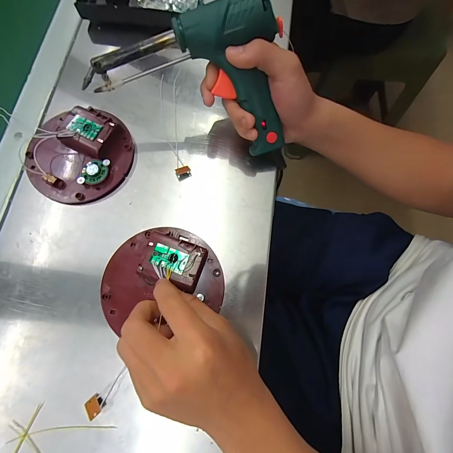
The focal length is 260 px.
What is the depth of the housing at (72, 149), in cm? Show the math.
Edges: (25, 155), (134, 155)
Real size ≈ 12.7 cm
Size in pixels = 134 - 25 = 109 px
Distance = focal length × real size / size in pixels = 260 × 12.7 / 109 = 30.3 cm
